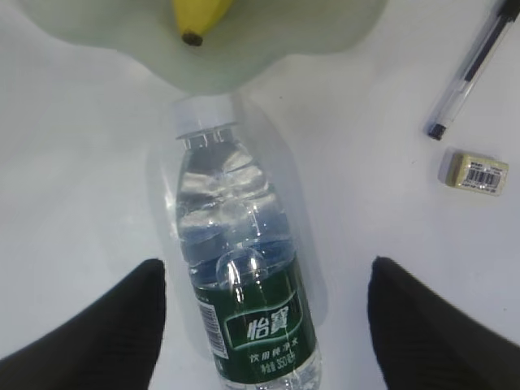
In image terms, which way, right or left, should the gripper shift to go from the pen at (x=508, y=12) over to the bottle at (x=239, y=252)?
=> left
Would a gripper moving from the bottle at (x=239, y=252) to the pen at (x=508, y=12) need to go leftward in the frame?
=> no
